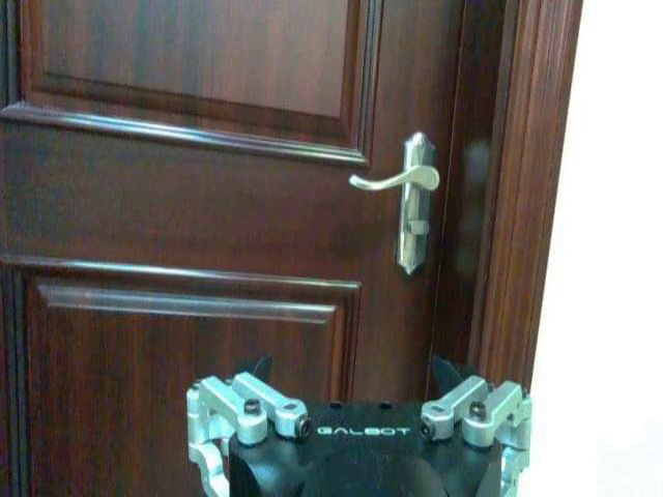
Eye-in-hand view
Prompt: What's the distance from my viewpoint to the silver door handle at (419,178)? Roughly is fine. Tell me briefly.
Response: The silver door handle at (419,178) lies at roughly 16 in from the camera.

